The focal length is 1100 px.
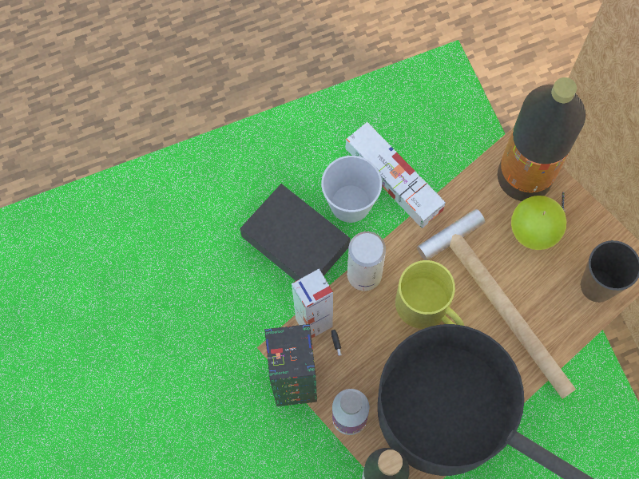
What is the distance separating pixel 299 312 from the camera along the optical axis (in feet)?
5.186

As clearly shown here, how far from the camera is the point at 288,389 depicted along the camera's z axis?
59.49 inches

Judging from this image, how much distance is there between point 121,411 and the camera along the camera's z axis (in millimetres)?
1630

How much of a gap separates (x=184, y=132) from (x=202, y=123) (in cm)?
4.7

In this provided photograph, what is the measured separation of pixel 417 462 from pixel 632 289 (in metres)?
0.441

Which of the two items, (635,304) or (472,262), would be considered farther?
(635,304)

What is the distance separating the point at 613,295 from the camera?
5.329ft

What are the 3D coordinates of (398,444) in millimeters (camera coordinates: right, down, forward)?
(107, 279, 1504)

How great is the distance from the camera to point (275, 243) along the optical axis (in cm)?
166.6

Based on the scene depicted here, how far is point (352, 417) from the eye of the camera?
4.978ft

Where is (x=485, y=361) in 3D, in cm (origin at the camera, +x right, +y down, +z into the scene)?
(24.6, 18.1, 163.7)

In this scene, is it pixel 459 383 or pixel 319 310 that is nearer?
pixel 319 310

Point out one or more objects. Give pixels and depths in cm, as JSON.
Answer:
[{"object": "mug", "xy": [426, 295], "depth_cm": 167.7}, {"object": "box", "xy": [396, 176], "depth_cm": 170.2}]

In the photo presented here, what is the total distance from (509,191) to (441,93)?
202 millimetres

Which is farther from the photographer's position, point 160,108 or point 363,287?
point 160,108

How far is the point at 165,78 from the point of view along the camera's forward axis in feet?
8.566

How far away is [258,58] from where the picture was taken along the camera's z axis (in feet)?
8.614

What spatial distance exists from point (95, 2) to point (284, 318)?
131.6 cm
